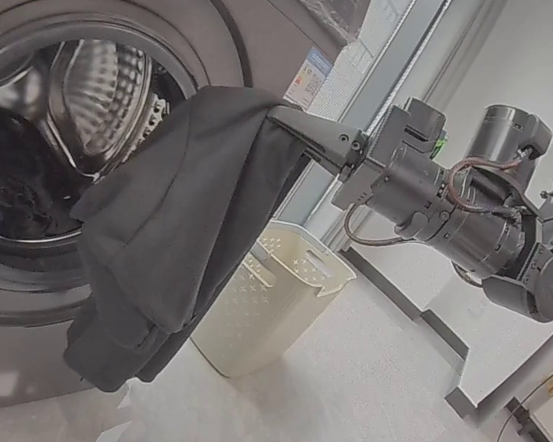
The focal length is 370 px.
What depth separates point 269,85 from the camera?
47.6 centimetres

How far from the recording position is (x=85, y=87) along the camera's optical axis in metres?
0.58

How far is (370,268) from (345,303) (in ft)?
2.36

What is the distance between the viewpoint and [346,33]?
1.639ft

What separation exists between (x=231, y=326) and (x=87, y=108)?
1.956ft

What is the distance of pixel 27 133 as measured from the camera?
1.706ft

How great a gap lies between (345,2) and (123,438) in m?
0.79

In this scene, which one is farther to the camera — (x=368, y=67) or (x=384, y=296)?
(x=384, y=296)

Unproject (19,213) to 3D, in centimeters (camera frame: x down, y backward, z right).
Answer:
(-2.1, -43.9, -35.1)

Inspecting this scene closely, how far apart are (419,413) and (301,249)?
0.92 metres

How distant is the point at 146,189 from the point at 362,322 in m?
1.83

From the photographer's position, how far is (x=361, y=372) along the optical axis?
1438 mm

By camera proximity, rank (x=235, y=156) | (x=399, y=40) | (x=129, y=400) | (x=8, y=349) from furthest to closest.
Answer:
(x=399, y=40)
(x=129, y=400)
(x=8, y=349)
(x=235, y=156)

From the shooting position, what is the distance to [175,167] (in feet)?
0.87

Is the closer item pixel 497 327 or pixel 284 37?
pixel 284 37

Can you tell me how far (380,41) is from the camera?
6.770 feet

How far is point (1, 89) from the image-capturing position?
46.1 cm

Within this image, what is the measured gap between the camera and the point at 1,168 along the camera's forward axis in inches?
17.56

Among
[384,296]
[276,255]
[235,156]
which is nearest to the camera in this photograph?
[235,156]

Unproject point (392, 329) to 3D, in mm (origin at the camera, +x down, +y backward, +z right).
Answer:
(599, -2130, 685)

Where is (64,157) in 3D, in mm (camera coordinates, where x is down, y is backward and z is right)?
(-131, -622, -384)

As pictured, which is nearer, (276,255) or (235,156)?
(235,156)

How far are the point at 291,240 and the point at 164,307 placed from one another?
0.94 meters
